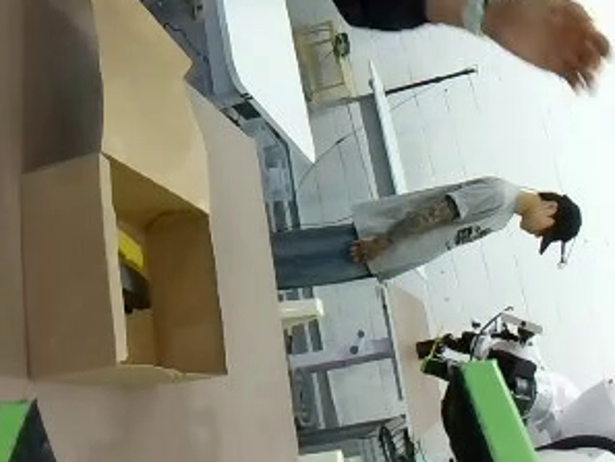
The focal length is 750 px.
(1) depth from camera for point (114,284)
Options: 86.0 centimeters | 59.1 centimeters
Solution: 59.1 centimeters
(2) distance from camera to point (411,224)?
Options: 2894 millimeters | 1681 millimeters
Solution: 2894 millimeters
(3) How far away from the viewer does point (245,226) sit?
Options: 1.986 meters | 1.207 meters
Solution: 1.207 meters
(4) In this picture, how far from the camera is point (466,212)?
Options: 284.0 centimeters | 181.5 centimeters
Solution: 284.0 centimeters
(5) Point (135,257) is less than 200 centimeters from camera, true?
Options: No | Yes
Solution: Yes
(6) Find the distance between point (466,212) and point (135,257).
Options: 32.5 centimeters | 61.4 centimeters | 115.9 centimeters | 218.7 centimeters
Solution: 218.7 centimeters
